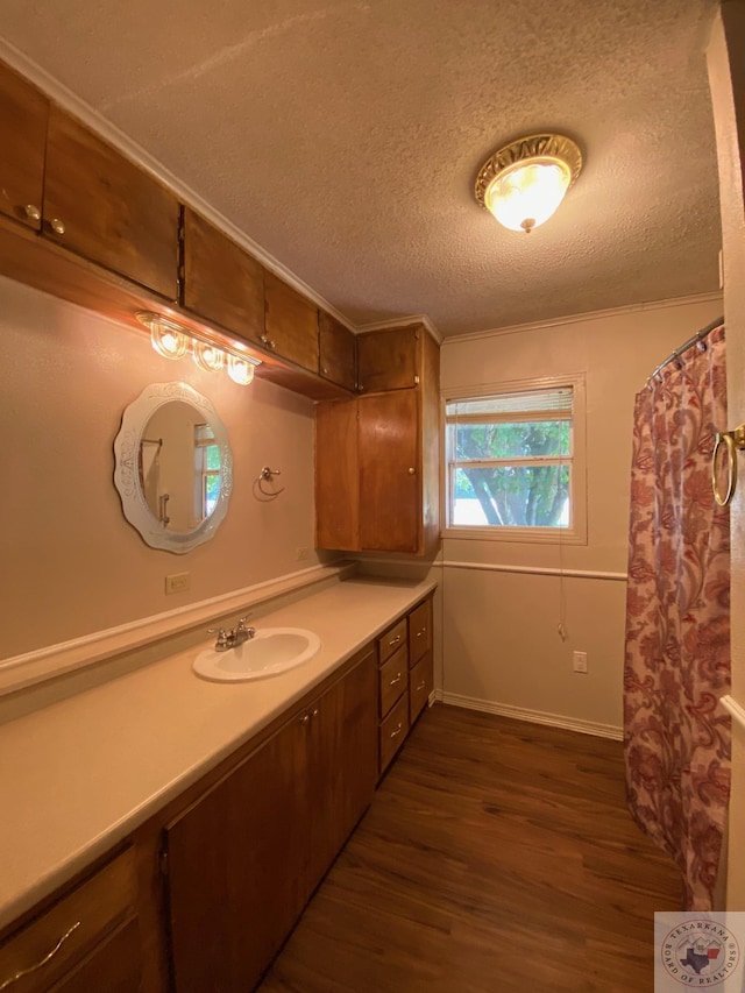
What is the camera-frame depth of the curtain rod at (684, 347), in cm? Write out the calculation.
Edge pixels: (649, 378), (723, 319)
Actual span across the view ≈ 30.6 cm
Span in pixels = √((723 − 649)² + (378 − 319)²) = 95 px
Focal length ≈ 380 px
Depth = focal length × actual span / span in pixels = 380 × 30.6 / 95 = 122.4 cm
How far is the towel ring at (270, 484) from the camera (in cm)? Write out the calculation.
Edge pixels: (268, 466), (268, 502)
Actual span across the view ≈ 19.2 cm
Span in pixels = 502 − 466 = 36 px
Depth = focal length × actual span / span in pixels = 380 × 19.2 / 36 = 202.7 cm
